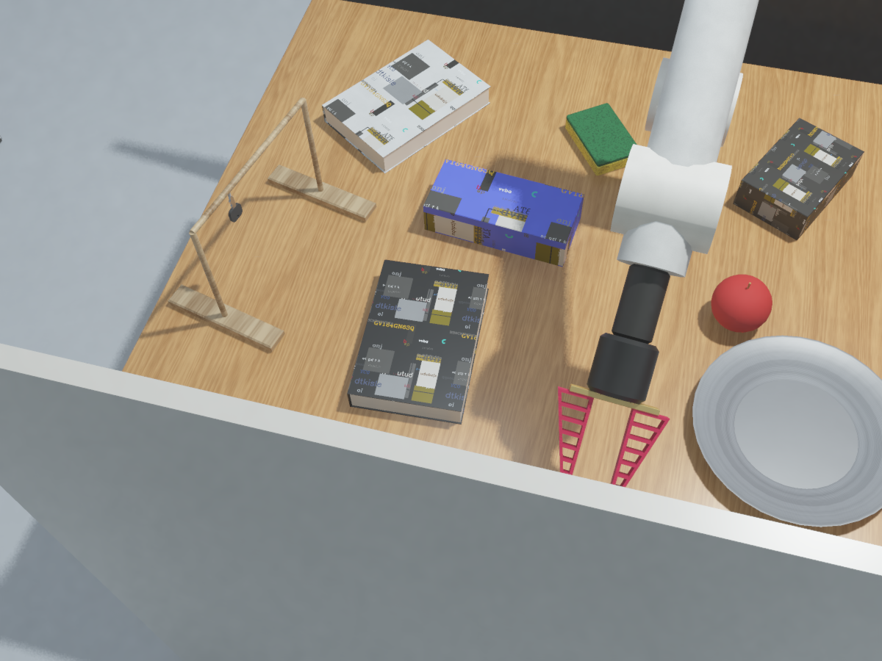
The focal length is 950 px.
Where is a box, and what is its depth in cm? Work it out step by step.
Pixel: (797, 178)
Opposite edges: (761, 219), (833, 135)
Span in pixels = √((833 - 761)² + (219 - 135)²) = 111 px
True span ≈ 15.9 cm
Distance from the camera = focal length · true span / span in pixels = 950 · 15.9 / 111 = 136.1 cm
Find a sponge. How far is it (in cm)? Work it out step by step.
Pixel: (600, 138)
Opposite edges: (580, 151), (622, 124)
Span in pixels = √((622 - 580)² + (151 - 124)²) = 50 px
True span ≈ 7.4 cm
Distance from the camera = focal length · true span / span in pixels = 950 · 7.4 / 50 = 140.6 cm
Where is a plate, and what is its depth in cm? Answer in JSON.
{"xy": [794, 430], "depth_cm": 111.6}
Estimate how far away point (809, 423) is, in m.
1.121
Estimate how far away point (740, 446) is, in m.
1.107
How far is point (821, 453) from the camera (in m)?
1.099
